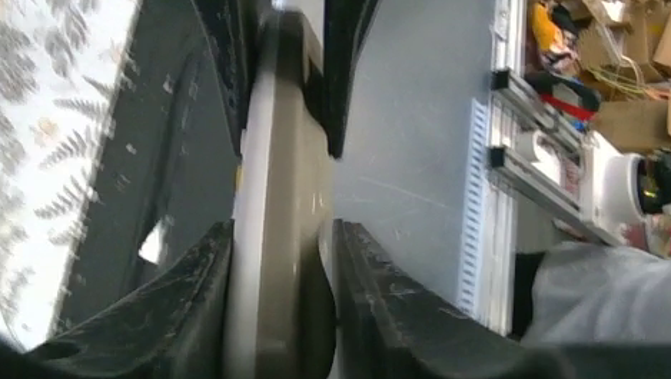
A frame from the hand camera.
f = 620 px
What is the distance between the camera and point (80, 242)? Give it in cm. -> 39cm
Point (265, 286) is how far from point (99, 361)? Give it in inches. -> 2in
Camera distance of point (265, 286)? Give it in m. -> 0.12m
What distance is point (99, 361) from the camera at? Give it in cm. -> 7cm
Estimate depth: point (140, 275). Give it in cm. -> 42cm
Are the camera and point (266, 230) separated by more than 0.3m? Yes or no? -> No
